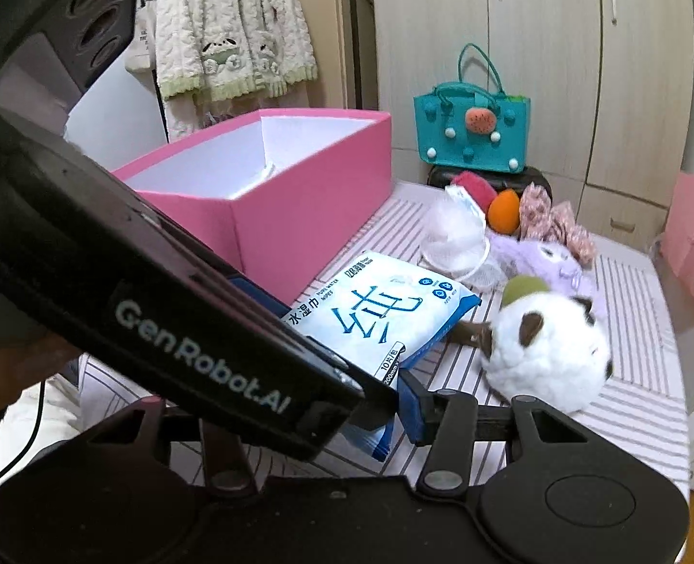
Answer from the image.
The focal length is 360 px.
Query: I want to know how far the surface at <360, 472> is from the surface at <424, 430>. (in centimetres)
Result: About 8.9 cm.
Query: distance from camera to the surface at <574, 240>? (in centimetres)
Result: About 30.1 cm.
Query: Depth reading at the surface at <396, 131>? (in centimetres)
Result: About 106.9 cm.
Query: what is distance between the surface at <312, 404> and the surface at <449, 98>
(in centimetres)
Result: About 90.1 cm.
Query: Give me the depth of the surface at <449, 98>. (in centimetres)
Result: About 78.4 cm.
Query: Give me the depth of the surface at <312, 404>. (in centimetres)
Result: About 6.7 cm.
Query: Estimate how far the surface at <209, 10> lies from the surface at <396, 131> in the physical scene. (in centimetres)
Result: About 68.8 cm.
